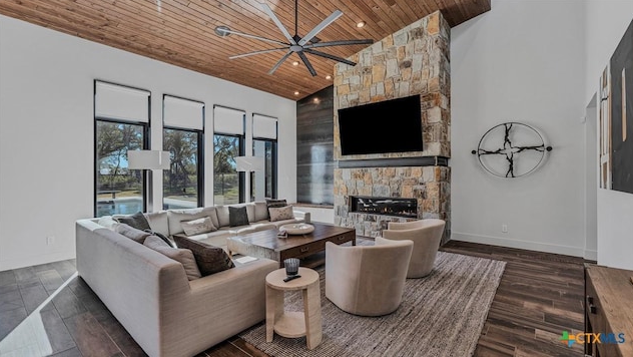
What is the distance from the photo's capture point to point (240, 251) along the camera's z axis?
401cm

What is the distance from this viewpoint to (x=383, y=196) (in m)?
5.87

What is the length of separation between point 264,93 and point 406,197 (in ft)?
14.4

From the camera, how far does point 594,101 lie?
3963mm

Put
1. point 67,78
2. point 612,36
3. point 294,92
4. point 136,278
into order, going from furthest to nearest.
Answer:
1. point 294,92
2. point 67,78
3. point 612,36
4. point 136,278

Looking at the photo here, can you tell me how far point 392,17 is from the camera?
513 centimetres

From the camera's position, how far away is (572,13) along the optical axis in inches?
179

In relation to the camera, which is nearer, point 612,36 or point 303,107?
point 612,36

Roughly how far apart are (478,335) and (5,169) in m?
5.89

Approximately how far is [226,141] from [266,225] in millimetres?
2638

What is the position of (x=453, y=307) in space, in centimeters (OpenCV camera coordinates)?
(134, 126, 287)

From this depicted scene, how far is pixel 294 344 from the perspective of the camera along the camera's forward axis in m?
2.25

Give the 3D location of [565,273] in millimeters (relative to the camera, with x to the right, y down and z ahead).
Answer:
(3261, 1240, 3832)

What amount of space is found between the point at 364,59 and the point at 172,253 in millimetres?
5428

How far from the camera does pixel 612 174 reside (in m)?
2.38

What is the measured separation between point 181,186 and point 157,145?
93cm

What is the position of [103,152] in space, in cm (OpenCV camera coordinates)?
(-360, -43, 497)

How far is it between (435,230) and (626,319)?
252 centimetres

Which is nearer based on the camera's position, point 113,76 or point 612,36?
point 612,36

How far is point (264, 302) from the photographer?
2.55m

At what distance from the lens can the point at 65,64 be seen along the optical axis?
14.6 feet

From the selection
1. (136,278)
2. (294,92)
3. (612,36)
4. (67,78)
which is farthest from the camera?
(294,92)

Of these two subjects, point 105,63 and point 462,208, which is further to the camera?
point 462,208
